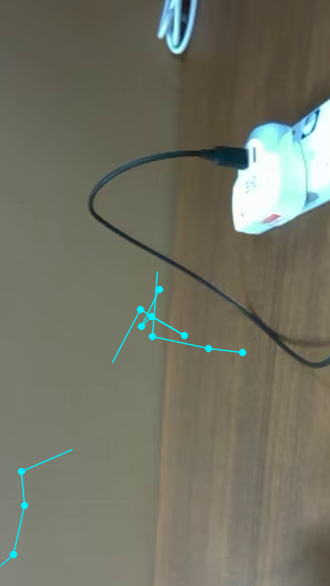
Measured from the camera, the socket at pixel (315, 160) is 35.7 cm away.
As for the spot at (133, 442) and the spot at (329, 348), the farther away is the spot at (133, 442).
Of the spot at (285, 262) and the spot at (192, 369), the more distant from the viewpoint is the spot at (192, 369).
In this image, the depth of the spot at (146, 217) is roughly 64.5 cm.
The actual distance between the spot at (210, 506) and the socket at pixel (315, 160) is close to 36.6 cm.
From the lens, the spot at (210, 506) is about 50.9 cm away.
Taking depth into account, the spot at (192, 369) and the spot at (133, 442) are 14.3 cm apart.
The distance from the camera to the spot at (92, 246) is 61.6 cm.
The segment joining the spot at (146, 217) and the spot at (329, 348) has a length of 34.7 cm.
